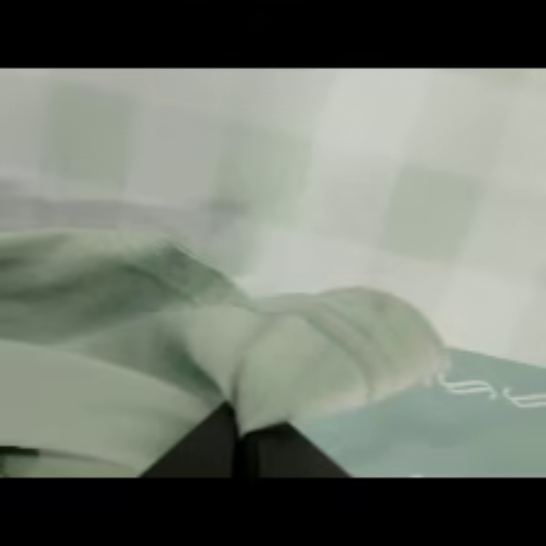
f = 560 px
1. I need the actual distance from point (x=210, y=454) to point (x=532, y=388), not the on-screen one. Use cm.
22
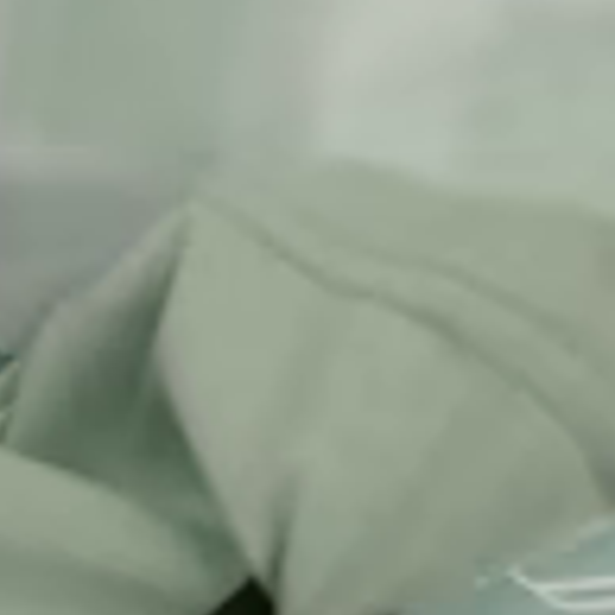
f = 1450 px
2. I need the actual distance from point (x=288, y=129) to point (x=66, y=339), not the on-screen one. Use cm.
5
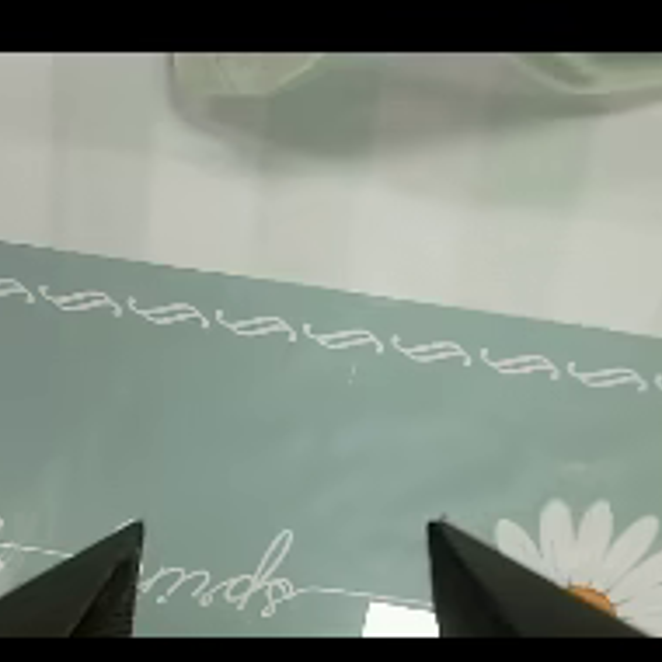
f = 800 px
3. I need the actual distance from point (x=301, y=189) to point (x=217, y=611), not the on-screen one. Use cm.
19
